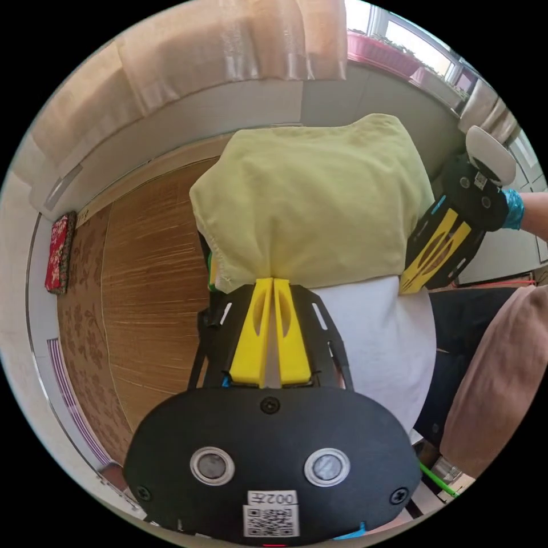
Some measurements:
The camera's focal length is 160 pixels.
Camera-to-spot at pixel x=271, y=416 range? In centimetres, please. Looking through the camera, the spot at pixel x=271, y=416 is about 4.3 centimeters away.
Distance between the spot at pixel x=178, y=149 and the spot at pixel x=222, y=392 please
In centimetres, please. The straight-line distance between the spot at pixel x=178, y=149 and the spot at pixel x=222, y=392 is 85.8 centimeters.
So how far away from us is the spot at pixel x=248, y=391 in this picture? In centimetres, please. The camera is separated from the spot at pixel x=248, y=391 by 5.1 centimeters.
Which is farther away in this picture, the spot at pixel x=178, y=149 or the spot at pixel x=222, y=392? Of the spot at pixel x=178, y=149 and the spot at pixel x=222, y=392, the one sitting further away is the spot at pixel x=178, y=149.
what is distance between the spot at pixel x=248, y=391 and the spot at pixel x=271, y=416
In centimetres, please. Straight-line distance, the spot at pixel x=248, y=391 to the spot at pixel x=271, y=416: 1.3 centimeters.
